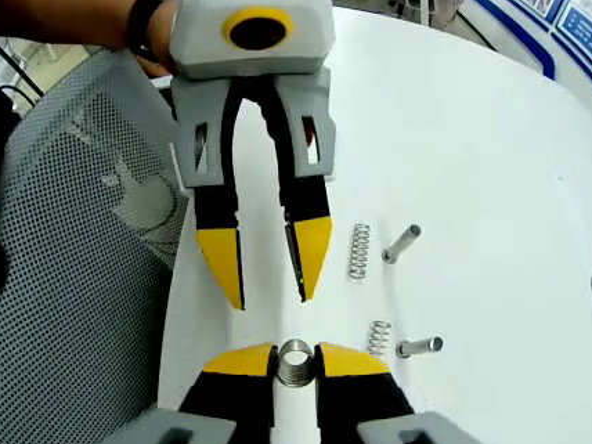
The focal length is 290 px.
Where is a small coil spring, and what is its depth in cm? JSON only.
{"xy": [357, 263], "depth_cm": 26.2}
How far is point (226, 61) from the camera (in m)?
0.122
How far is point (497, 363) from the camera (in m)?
0.216
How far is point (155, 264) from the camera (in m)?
0.268
